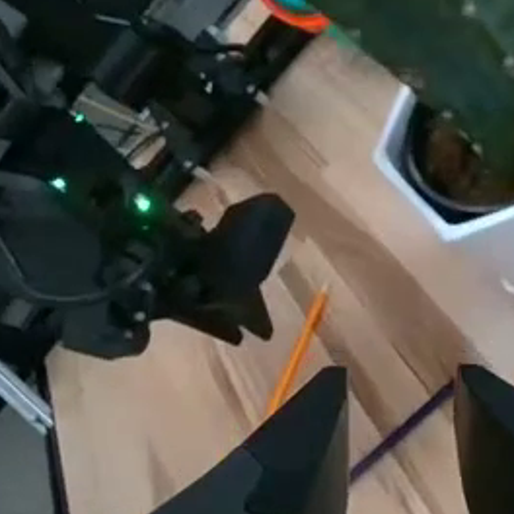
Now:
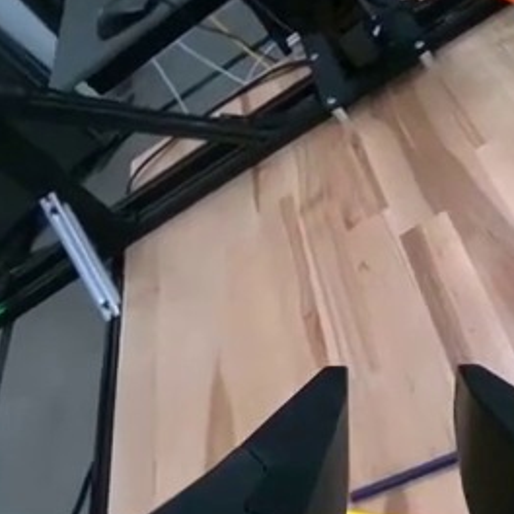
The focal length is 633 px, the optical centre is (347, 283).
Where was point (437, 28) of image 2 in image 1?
[264, 67]
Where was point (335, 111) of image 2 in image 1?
[195, 172]
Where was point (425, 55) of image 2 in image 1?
[259, 96]
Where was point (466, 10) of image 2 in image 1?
[284, 44]
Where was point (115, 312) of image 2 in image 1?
[49, 423]
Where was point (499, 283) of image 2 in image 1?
[368, 290]
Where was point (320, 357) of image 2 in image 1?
[235, 406]
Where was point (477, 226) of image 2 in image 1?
[339, 243]
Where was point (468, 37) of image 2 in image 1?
[294, 68]
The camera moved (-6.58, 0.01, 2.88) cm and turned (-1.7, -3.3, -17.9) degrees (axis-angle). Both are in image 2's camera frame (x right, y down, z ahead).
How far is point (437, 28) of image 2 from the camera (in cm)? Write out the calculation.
In image 1: (264, 67)
Lens distortion: small
Without the rotation = (264, 67) rotated by (1.7, 3.3, 17.9) degrees = (373, 37)
Disparity in x = 373 − 437 = -64 px
Pixels from centre = 373 − 347 = 26 px
Depth = (focal length × move right − pixels from centre × move ahead) / disparity = (633 × (-6.58) − 26 × 2.88) / (-64) = (-4165.14 − 74.88) / (-64) = -4240.02 / (-64) = 66.3 cm
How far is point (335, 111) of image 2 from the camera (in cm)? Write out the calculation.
In image 1: (195, 172)
Lens distortion: small
Without the rotation = (195, 172) rotated by (1.7, 3.3, 17.9) degrees = (276, 118)
Disparity in x = 276 − 335 = -59 px
Pixels from centre = 276 − 347 = -71 px
Depth = (focal length × move right − pixels from centre × move ahead) / disparity = (633 × (-6.58) − (-71) × 2.88) / (-59) = (-4165.14 − (-204.48)) / (-59) = -3960.66 / (-59) = 67.1 cm
